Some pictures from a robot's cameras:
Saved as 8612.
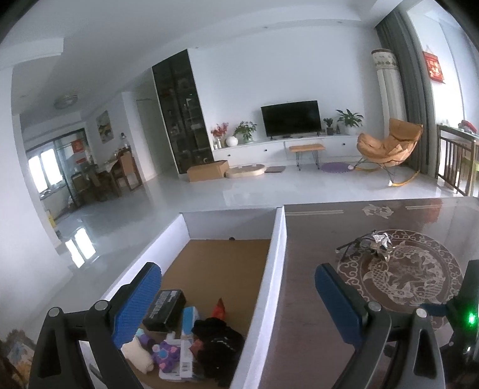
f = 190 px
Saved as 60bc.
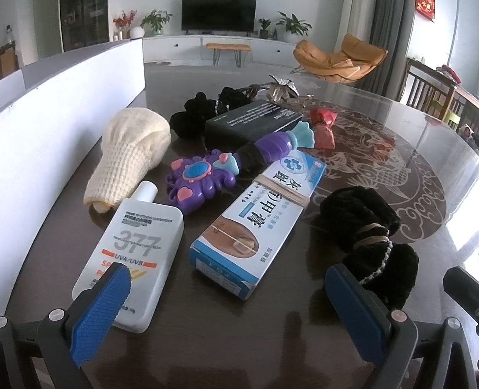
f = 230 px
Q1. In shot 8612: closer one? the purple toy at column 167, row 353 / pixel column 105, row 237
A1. purple toy at column 167, row 353

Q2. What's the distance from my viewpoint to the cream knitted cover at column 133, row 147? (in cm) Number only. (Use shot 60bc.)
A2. 19.5

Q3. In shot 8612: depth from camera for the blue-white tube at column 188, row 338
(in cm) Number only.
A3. 25.0

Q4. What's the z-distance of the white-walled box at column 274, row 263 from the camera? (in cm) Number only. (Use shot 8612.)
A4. 31.9

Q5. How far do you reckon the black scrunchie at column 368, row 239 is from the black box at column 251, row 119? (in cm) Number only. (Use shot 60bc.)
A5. 17.8

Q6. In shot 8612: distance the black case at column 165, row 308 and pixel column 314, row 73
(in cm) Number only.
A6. 324.7

